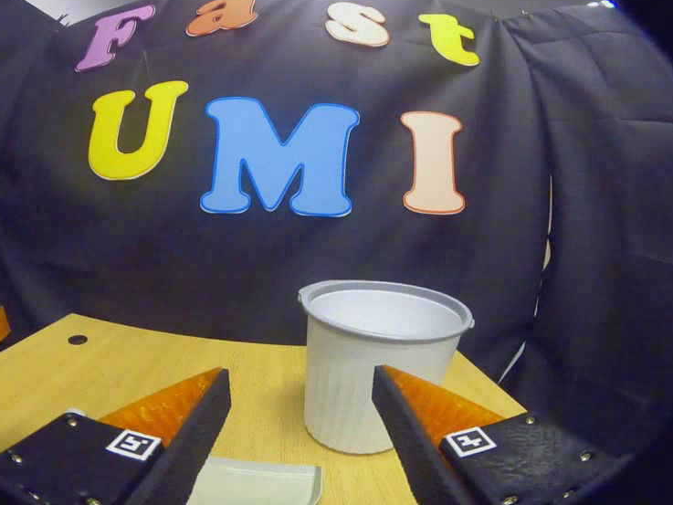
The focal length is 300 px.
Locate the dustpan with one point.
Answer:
(254,490)

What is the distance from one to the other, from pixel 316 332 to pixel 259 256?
1.235 ft

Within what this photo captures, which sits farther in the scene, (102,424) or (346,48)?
(346,48)

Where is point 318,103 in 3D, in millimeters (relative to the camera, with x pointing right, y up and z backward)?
(-35, 414, -632)

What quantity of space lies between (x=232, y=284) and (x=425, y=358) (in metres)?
0.469

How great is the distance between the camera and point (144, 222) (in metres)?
0.563

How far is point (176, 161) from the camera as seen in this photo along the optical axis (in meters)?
0.573

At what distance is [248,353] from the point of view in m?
0.531

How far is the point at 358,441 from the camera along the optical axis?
28.0cm

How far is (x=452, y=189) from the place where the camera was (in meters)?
0.706

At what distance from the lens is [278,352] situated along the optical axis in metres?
0.556

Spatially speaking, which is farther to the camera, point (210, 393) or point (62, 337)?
point (62, 337)

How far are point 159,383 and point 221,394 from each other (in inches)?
15.31

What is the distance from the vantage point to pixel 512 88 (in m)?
0.677

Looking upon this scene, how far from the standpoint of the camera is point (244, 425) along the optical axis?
1.073 ft

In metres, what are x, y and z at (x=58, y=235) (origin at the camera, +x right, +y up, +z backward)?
(-0.711, 0.049, -0.498)

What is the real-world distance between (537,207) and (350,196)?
1.936 feet

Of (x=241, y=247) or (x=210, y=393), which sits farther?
(x=241, y=247)
